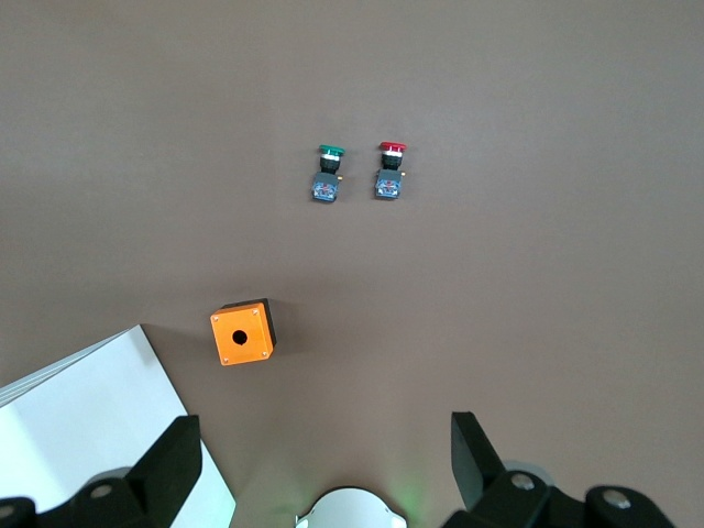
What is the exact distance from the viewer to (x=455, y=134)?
62.7 cm

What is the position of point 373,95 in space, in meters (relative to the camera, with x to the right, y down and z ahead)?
(0.028, -0.249, 0.619)

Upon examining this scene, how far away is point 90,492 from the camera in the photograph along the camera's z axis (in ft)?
0.338

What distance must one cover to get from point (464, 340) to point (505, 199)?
0.228m

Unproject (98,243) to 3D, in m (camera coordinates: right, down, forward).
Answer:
(-0.399, -0.035, 0.659)

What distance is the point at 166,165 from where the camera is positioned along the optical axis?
63.9 cm

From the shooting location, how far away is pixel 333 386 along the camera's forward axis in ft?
2.274

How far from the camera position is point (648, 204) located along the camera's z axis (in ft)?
2.096

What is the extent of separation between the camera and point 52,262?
0.664 m

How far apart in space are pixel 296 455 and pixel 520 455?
0.377 meters

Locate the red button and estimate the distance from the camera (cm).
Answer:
(391, 172), 61.2 cm

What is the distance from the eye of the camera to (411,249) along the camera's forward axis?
655mm

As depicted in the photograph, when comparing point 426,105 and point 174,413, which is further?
point 174,413

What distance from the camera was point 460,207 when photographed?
64.4 cm

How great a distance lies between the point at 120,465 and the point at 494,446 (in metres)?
0.556

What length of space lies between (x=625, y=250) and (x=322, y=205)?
47.0 centimetres

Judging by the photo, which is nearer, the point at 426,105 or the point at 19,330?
the point at 426,105
